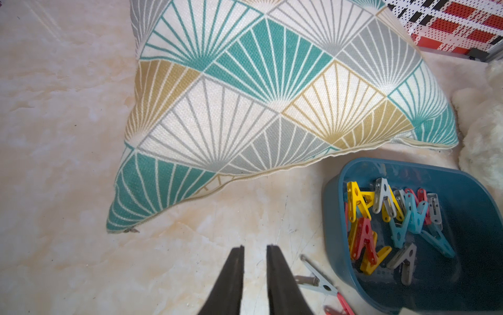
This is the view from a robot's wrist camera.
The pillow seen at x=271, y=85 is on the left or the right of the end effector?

Looks like right.

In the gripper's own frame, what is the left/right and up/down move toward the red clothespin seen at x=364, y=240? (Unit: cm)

The alignment correction needed for the red clothespin seen at x=364, y=240 in the gripper's frame is 15.6 cm to the right and 12.3 cm down.

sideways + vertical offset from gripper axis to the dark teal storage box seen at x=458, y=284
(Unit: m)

You'd move 0.308 m to the right and 0.193 m down.

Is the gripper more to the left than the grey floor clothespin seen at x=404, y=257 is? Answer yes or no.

Yes

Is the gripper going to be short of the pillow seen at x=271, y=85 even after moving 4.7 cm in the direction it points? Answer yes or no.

Yes

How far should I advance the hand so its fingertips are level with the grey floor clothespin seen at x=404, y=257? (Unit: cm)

10.6 cm more.

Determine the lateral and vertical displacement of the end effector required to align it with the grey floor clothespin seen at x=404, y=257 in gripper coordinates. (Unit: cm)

To center the grey floor clothespin seen at x=404, y=257 on the tool axis, the gripper moves 22.3 cm to the right and 15.5 cm down.

